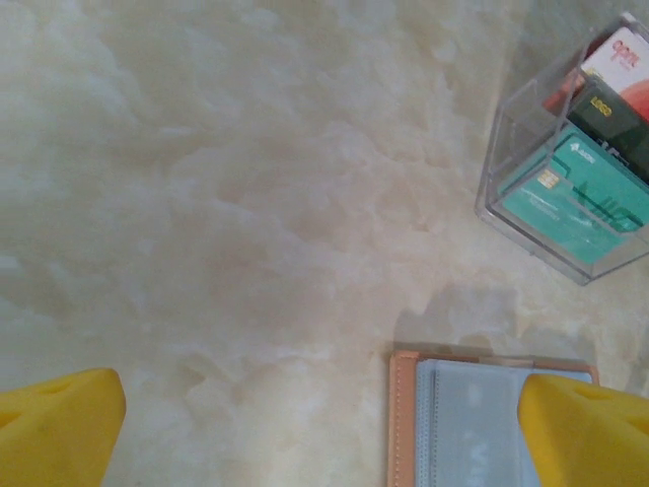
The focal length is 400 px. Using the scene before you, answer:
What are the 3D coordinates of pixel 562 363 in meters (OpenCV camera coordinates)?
(0.155, 0.074, 0.250)

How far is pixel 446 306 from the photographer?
0.732 ft

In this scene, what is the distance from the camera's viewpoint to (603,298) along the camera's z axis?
11.22 inches

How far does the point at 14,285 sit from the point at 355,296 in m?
0.141

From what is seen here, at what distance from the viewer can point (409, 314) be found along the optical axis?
211 mm

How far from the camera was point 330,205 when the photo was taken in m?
0.207

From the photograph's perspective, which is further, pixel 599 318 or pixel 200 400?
pixel 599 318

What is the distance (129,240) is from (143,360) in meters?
0.048

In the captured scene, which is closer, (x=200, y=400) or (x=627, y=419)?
(x=627, y=419)

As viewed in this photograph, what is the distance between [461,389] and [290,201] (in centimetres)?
12.8

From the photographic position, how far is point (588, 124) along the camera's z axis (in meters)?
0.238

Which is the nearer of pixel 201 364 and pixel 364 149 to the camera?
pixel 201 364

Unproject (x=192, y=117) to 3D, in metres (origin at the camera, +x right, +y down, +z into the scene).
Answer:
(-0.059, -0.061, 0.186)

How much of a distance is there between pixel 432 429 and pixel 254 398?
88mm

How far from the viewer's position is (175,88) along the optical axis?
0.186m

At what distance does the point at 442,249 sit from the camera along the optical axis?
232mm

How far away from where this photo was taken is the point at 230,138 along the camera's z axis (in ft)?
0.631
